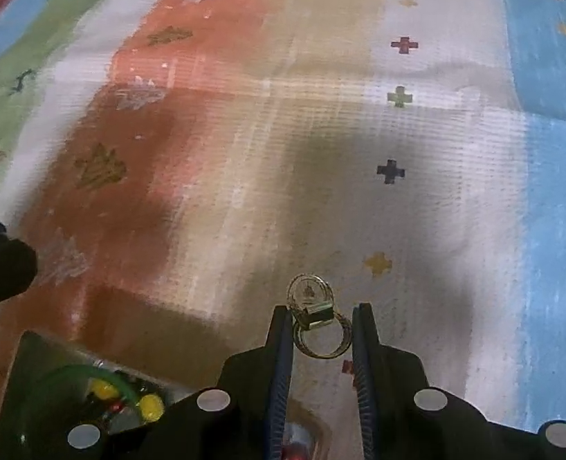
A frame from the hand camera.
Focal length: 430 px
Operator: What depth does the camera see the spot at [480, 150] at? In cm, please.
Robot: 23.7
Operator: What depth does the camera see the spot at [69, 128] at? In cm, please.
Robot: 29.2
Operator: What depth does the camera see the spot at [330, 21] at? In cm, please.
Robot: 30.5
Operator: What depth does the camera see the spot at [419, 10] at? In cm, please.
Robot: 29.8
Operator: What depth does the camera see the spot at [322, 158] at? In cm, please.
Robot: 25.4
